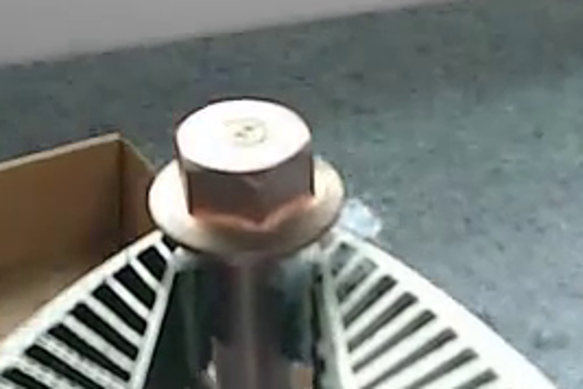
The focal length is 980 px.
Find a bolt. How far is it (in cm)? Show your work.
Location: (245, 156)
Opposite edges: (180, 164), (313, 164)
Span in pixels = 313 - 180 = 133 px
Physical span ≈ 1.6 cm
Depth = focal length × physical span / span in pixels = 980 × 1.6 / 133 = 11.8 cm
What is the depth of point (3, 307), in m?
0.371
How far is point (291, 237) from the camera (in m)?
0.114
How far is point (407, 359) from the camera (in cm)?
9.9
